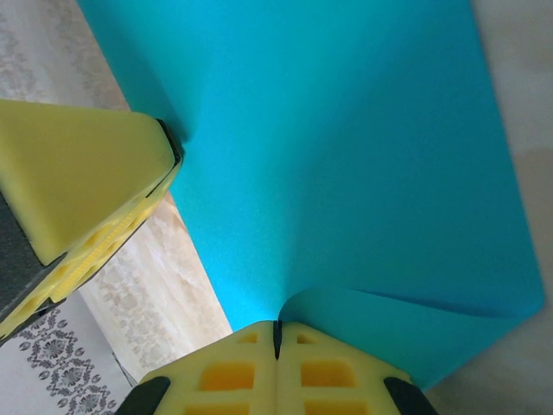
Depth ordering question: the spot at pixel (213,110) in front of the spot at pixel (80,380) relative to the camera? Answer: Yes.
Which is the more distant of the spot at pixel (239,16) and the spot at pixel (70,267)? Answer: Between the spot at pixel (239,16) and the spot at pixel (70,267), the object deeper in the scene is the spot at pixel (70,267).
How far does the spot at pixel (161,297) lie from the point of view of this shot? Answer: The camera sees the spot at pixel (161,297) at a depth of 19 centimetres.
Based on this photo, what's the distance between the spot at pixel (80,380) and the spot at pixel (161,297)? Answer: The direct distance between the spot at pixel (80,380) and the spot at pixel (161,297) works out to 53 centimetres.
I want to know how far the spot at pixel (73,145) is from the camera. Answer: From the lens, the spot at pixel (73,145) is about 7 centimetres away.
